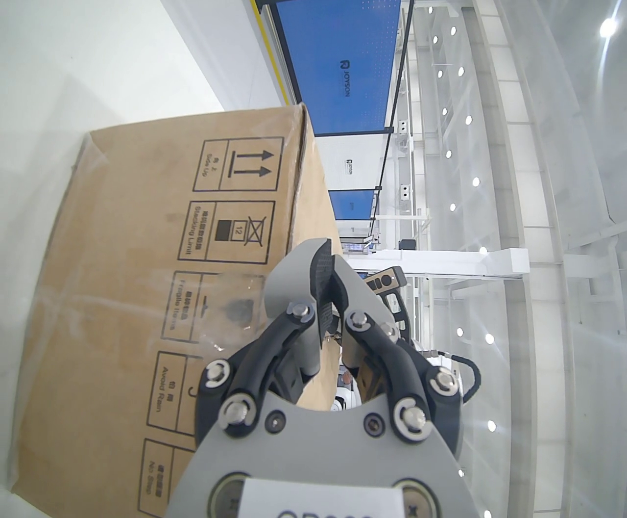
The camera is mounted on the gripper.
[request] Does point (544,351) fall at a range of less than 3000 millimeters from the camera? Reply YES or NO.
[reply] NO
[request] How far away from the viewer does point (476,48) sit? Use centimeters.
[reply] About 669.4 centimeters
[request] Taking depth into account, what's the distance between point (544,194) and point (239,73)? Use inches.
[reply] About 281.7 inches
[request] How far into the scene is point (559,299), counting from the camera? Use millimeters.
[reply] About 5040 millimeters
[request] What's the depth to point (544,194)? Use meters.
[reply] About 5.351 meters
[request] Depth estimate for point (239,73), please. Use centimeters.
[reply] About 138.3 centimeters
